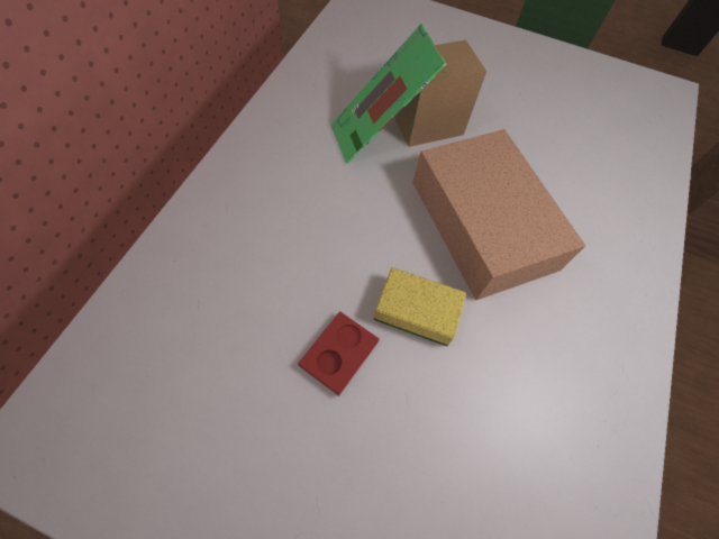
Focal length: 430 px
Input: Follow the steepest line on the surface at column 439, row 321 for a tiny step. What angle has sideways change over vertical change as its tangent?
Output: about 90°
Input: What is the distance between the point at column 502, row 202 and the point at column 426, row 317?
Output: about 18 cm
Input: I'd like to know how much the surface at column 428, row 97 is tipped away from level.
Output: about 90°
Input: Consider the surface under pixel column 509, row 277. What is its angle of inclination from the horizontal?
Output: about 90°
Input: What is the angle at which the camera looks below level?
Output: about 63°
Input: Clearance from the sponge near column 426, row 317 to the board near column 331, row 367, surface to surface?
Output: about 2 cm
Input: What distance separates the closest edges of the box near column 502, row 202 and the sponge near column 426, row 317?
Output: about 2 cm
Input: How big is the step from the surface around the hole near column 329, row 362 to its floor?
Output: about 1 cm
